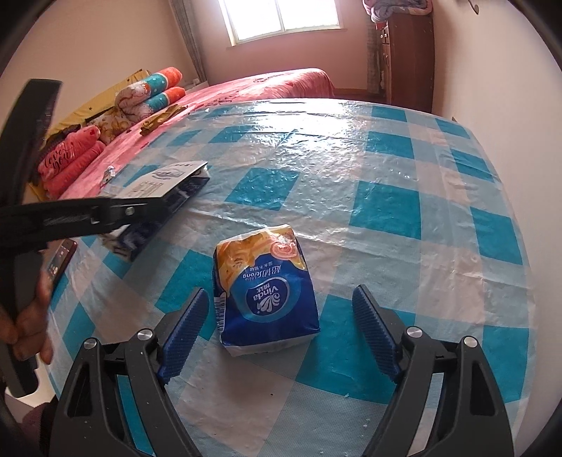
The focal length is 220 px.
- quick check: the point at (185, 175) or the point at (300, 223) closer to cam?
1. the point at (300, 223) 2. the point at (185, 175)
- 1
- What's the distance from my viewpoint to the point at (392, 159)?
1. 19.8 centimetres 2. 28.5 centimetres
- 1
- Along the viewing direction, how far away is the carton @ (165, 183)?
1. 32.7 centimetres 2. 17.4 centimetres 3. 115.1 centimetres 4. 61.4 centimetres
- 2
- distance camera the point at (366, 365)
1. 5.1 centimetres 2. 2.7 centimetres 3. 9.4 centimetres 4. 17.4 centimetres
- 3
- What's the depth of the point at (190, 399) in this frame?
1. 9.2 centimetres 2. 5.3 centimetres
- 1
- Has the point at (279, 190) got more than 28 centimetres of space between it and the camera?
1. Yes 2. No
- 2
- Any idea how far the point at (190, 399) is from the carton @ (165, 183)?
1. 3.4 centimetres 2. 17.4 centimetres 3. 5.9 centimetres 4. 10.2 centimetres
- 2
